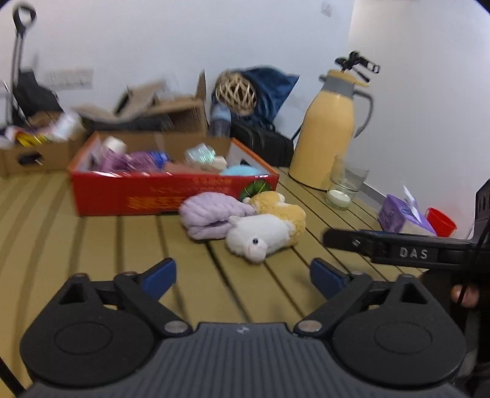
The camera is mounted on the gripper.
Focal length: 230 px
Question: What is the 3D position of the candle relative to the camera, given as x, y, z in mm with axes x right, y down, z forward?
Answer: 218, -12, 483

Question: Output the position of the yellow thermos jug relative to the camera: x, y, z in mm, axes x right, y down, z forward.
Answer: 201, -186, 502

